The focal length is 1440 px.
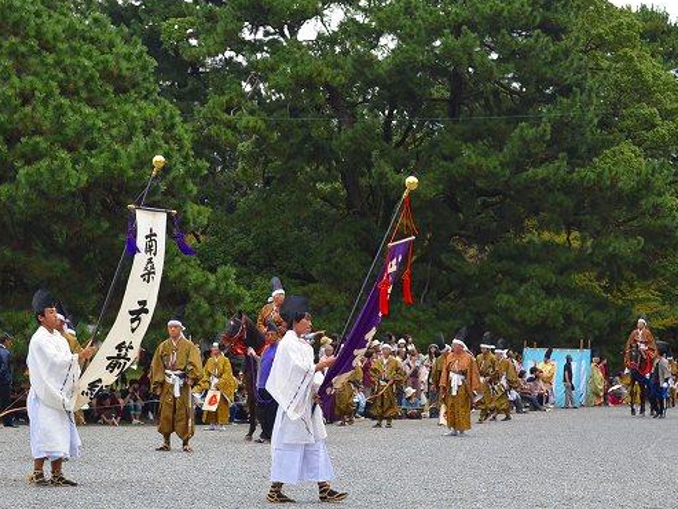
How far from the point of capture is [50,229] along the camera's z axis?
27024mm

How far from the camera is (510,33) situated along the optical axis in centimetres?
4164

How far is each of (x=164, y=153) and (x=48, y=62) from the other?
301 centimetres

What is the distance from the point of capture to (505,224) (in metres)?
42.5

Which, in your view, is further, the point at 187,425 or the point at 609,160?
the point at 609,160

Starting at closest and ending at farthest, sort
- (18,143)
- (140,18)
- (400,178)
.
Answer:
(18,143)
(400,178)
(140,18)

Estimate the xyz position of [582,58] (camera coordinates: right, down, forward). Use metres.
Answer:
(7.07, -5.69, 42.08)

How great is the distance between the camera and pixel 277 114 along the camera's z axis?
41.3m

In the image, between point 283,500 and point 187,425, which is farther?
point 187,425

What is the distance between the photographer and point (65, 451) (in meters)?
13.1

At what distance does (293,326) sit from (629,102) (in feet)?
121

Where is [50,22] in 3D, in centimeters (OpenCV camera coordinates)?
(-586, -470, 2913)

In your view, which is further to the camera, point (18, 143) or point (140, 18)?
point (140, 18)

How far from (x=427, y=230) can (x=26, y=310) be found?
56.5 ft

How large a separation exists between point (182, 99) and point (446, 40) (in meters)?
10.3

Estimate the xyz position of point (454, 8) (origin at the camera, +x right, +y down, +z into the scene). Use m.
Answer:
(3.19, -6.79, 40.01)

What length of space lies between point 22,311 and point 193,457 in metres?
9.97

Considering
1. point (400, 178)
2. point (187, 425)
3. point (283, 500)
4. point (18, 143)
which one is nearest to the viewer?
point (283, 500)

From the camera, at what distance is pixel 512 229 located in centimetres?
4313

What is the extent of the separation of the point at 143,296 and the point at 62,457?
16.0 ft

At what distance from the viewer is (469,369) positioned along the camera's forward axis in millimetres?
23643

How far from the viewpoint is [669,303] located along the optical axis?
47.1 m

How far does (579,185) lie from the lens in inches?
1574
